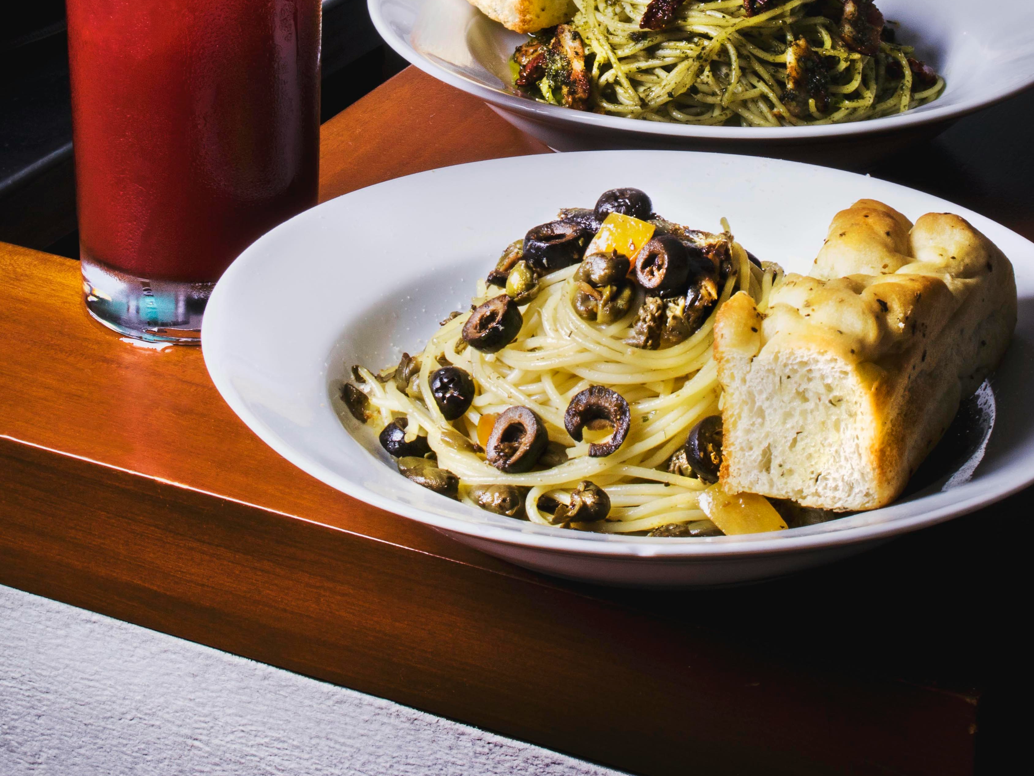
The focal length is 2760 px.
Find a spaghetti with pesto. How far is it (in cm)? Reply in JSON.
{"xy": [725, 30], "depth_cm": 97.9}
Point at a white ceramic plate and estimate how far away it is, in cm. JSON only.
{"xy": [443, 260], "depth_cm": 82.1}
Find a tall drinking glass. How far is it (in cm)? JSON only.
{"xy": [189, 3], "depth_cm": 78.8}
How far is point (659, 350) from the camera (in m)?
0.78
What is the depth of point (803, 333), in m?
0.72
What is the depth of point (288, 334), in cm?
76.0
